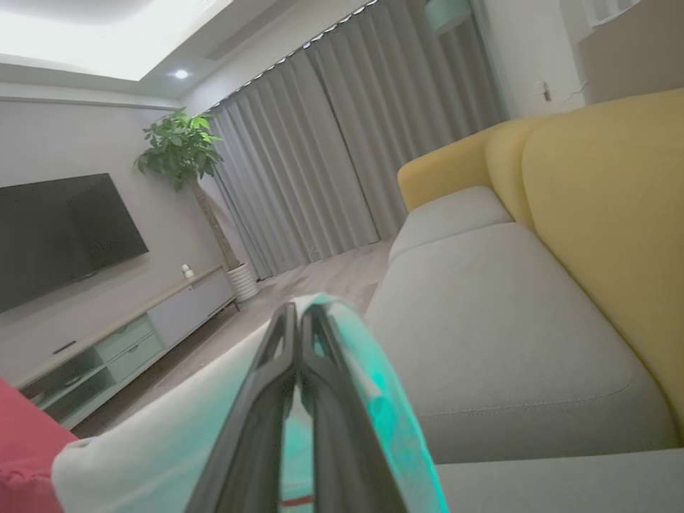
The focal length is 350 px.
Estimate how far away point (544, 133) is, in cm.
108.7
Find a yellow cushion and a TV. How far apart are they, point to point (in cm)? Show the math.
Yellow cushion: at (638, 161), depth ≈ 49.8 cm
TV: at (42, 232), depth ≈ 238.2 cm
Offset in the image plane ≈ 225.3 cm
Depth offset = 238.2 − 49.8 = 188.4 cm
Distance = √(offset in the image plane² + depth offset²) = √(225.3² + 188.4²) = 293.7 cm
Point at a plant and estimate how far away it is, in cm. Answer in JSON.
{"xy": [182, 157], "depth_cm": 348.6}
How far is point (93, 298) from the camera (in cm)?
263.1
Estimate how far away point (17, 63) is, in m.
2.444
